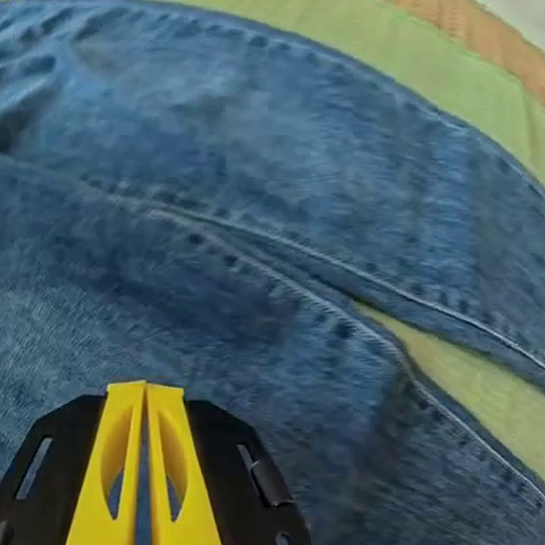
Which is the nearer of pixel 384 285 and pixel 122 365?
pixel 122 365

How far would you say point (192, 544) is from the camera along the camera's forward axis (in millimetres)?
57

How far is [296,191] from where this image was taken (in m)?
0.281

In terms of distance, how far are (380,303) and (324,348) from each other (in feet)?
0.187

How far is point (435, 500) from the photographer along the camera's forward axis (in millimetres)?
203

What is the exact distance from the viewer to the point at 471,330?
26.5 centimetres

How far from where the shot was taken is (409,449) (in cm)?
21.3

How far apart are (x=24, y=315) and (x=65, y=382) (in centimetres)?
5.4

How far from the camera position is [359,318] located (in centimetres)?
24.1

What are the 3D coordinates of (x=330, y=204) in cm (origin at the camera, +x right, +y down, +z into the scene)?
(4.2, -5.0, 28.2)

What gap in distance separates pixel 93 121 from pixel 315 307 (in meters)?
0.224

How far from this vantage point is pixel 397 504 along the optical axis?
0.644 feet

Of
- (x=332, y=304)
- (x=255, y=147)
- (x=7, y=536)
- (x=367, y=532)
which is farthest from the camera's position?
(x=255, y=147)

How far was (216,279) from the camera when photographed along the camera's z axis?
233mm

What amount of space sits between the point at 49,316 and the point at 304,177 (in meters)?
0.205

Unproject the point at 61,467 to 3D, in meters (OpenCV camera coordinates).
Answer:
(-0.046, 0.042, 0.065)

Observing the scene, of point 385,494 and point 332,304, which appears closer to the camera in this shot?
point 385,494

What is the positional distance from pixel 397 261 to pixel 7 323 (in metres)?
0.266

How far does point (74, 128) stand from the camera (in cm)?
27.2

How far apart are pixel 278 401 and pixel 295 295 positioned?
67 mm

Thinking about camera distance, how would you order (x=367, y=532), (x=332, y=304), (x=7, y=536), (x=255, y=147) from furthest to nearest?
(x=255, y=147) > (x=332, y=304) > (x=367, y=532) > (x=7, y=536)

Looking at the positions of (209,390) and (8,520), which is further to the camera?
(209,390)

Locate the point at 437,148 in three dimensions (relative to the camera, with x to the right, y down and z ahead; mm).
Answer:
(155, -120, 344)
